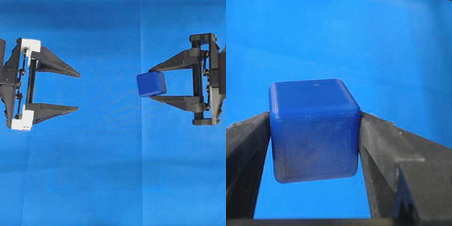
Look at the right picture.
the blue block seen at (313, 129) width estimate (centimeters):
3.7
